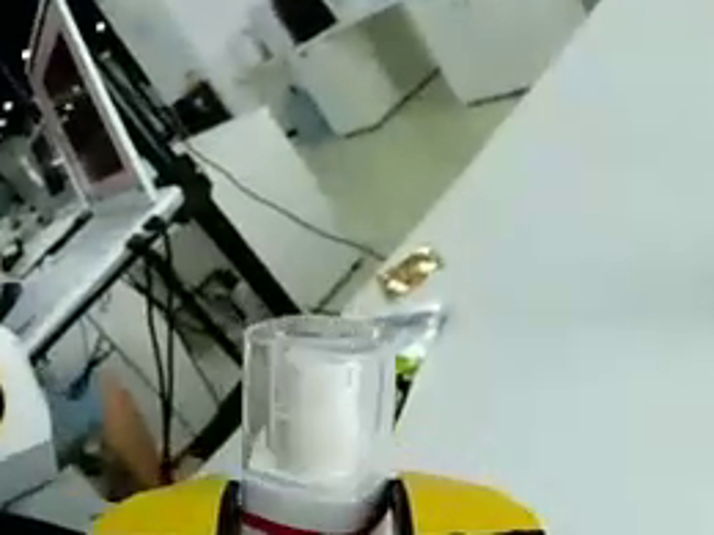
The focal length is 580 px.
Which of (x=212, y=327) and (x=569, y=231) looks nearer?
(x=569, y=231)

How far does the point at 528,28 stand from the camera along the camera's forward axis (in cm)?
260.8

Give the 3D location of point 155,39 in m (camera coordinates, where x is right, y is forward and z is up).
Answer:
(-1.676, 4.393, 1.904)

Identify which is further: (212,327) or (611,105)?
(212,327)

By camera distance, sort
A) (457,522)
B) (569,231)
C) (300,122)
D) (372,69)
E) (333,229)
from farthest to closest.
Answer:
(300,122) → (372,69) → (333,229) → (569,231) → (457,522)

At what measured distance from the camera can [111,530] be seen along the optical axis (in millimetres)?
85

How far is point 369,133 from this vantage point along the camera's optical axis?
3.84 metres

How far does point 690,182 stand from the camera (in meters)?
0.42

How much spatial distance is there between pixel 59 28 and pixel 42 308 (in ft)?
0.89

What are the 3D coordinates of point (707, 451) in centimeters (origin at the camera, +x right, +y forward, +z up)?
(18.0, 24.8, -9.6)

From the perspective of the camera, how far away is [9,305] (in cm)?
63.5

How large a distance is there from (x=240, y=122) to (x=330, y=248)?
605mm

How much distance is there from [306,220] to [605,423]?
6.398ft

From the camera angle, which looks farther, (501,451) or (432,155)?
(432,155)

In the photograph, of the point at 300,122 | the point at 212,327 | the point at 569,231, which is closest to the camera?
the point at 569,231

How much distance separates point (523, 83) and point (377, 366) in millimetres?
3037

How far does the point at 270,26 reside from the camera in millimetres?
3861

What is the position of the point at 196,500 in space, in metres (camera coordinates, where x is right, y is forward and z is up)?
(-0.029, 0.098, -0.043)

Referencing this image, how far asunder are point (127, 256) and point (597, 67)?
633 mm

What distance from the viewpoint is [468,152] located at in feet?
8.91

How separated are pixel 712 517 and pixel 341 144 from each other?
3.93m

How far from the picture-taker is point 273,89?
4362mm

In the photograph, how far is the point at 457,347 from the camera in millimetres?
436
